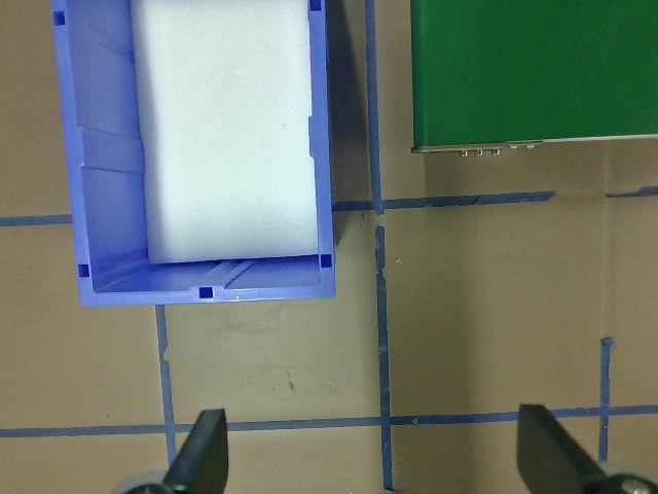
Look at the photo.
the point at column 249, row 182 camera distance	0.466 meters
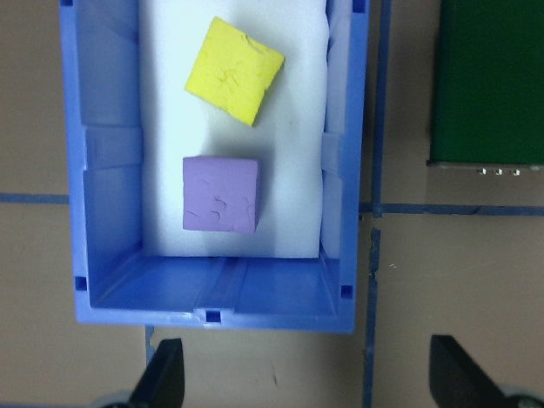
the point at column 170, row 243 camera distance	0.392 meters
